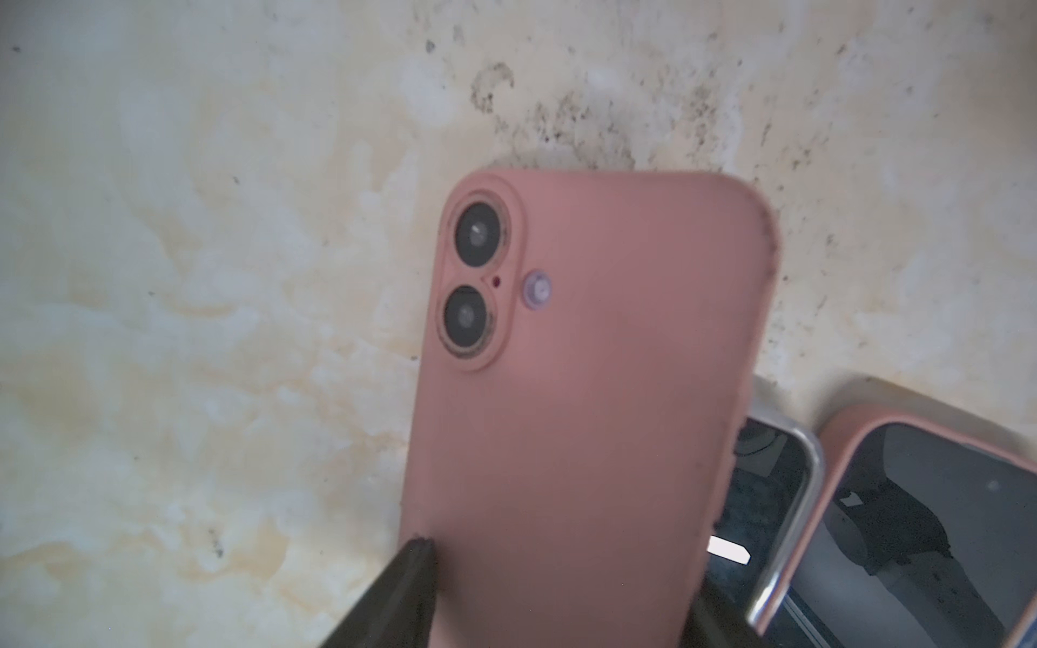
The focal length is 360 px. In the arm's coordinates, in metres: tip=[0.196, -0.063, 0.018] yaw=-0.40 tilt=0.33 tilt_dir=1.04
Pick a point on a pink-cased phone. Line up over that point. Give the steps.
Pink-cased phone: at (859, 419)
Where the gripper would land: (527, 518)
Gap right in the picture: about 0.090 m
Gap up in the picture: about 0.029 m
Picture right, in the arm's axes = (cos(yaw), sin(yaw)) = (cos(-0.40), sin(-0.40)) = (0.921, -0.389)
Picture up, in the arm's axes = (-sin(yaw), cos(yaw)) = (0.389, 0.921)
Move = gap right * picture right + gap up * picture up = 0.090 * (0.921, -0.389) + 0.029 * (0.389, 0.921) = (0.094, -0.008) m
New position = tip + move = (0.196, -0.063) + (0.094, -0.008) = (0.290, -0.071) m
Length of the move = sqrt(0.094^2 + (-0.008)^2) = 0.094 m
Lined up before moving (within 0.02 m)? 0.094 >= 0.02, so no
